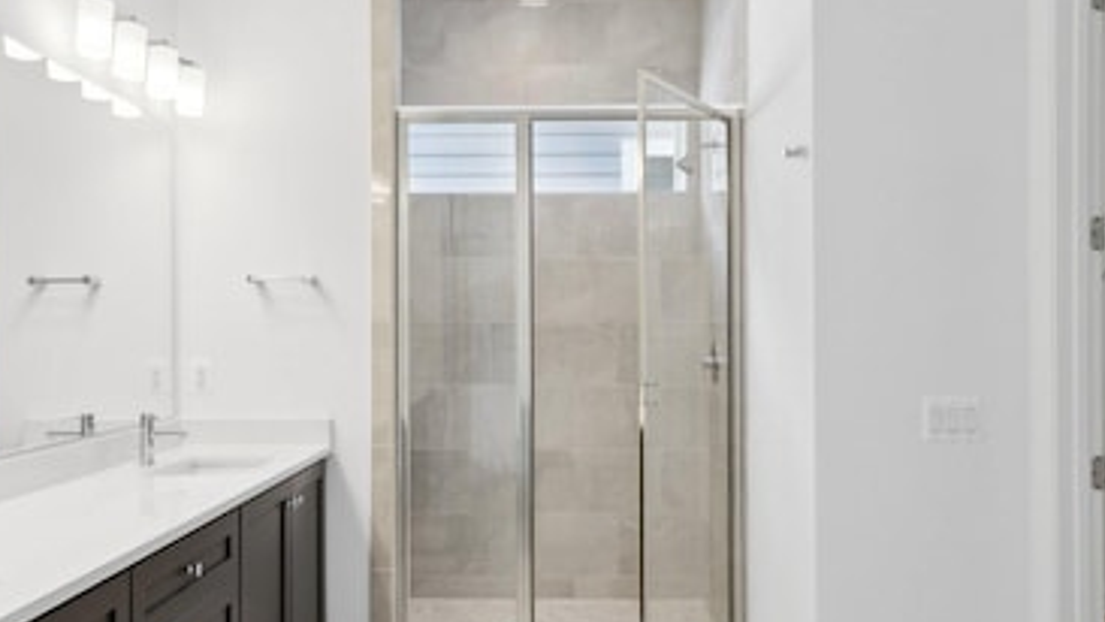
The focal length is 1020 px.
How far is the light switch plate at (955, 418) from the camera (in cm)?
263.5
